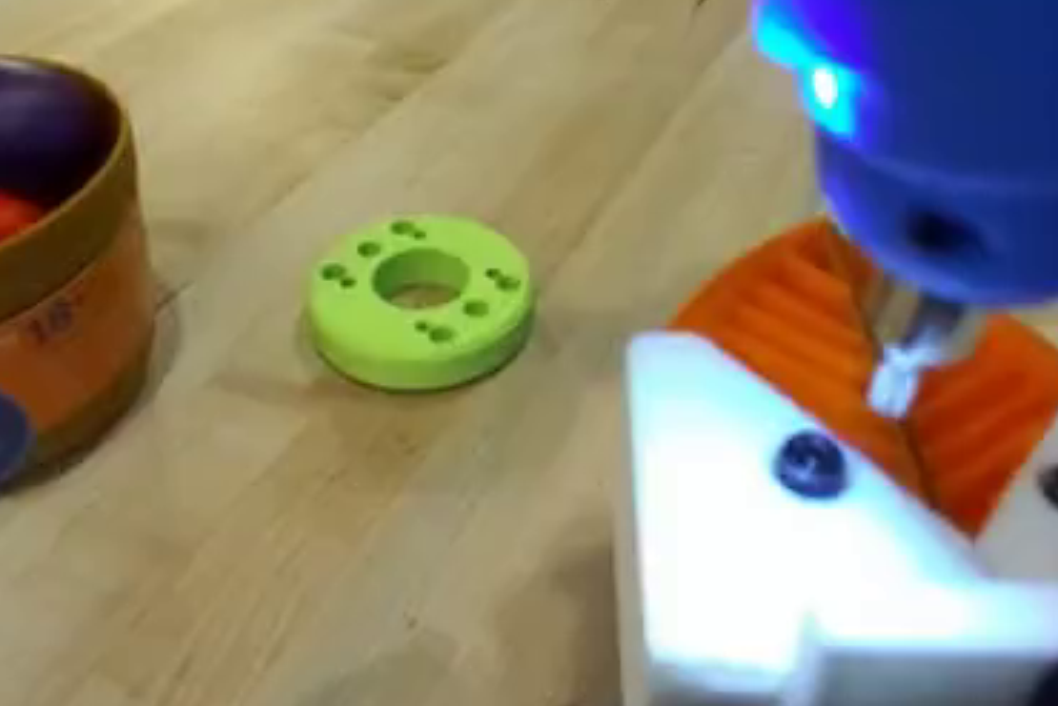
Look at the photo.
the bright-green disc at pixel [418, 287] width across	86 millimetres
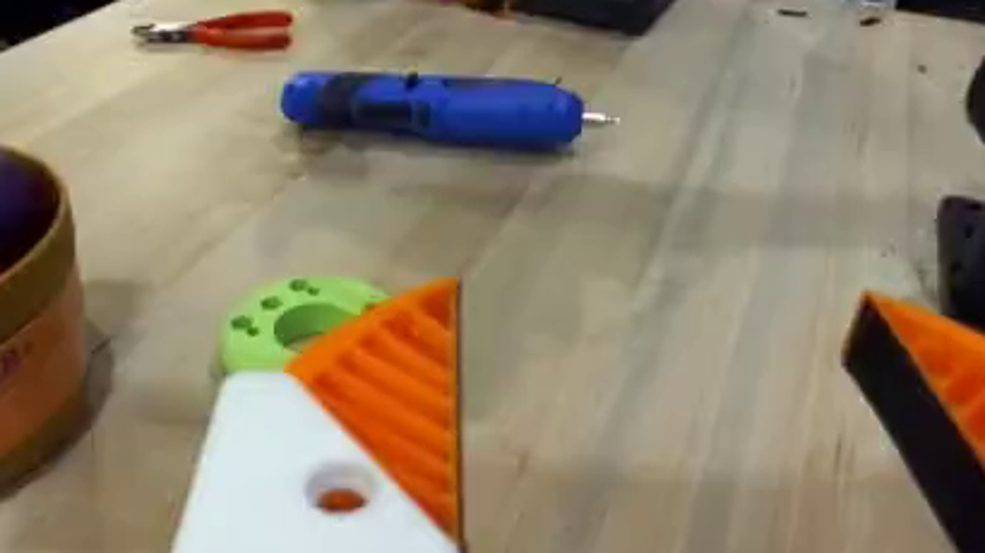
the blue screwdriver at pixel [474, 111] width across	43 millimetres
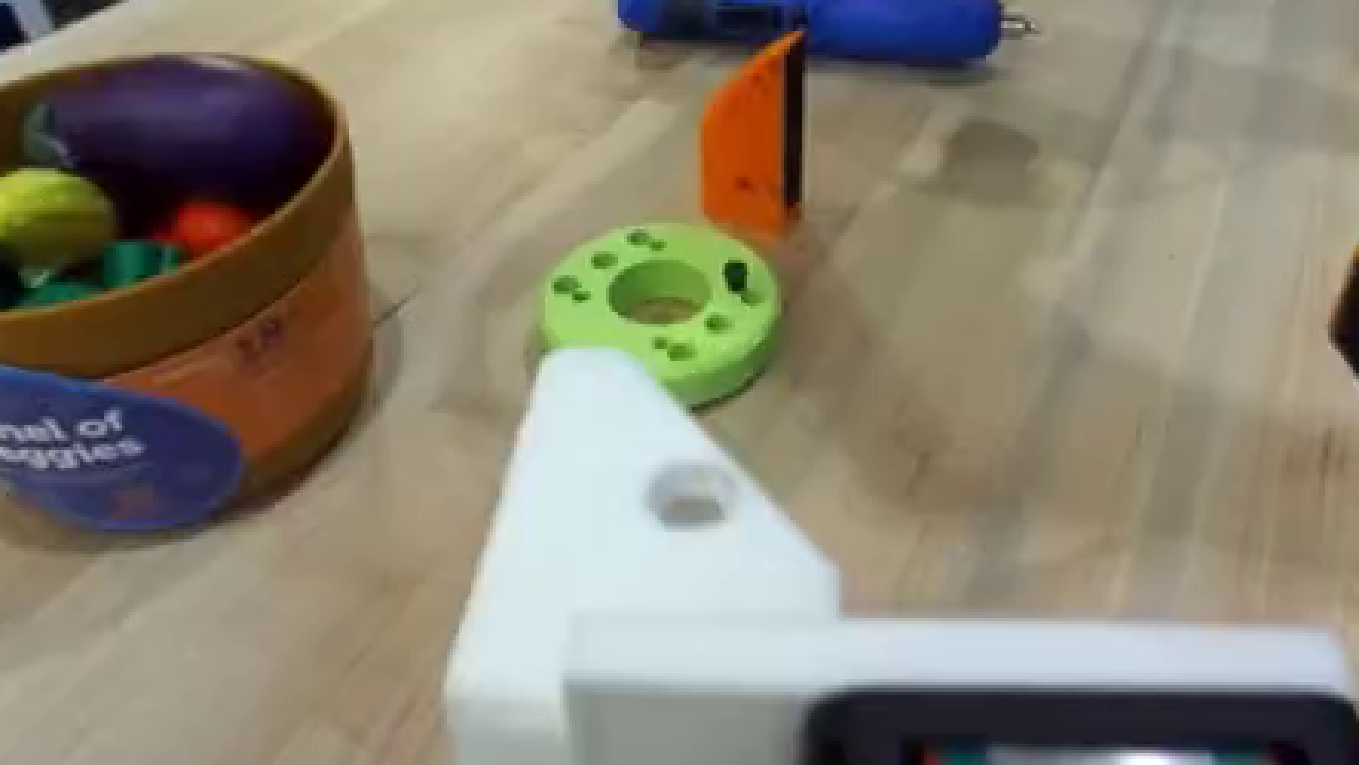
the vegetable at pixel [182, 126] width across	47 millimetres
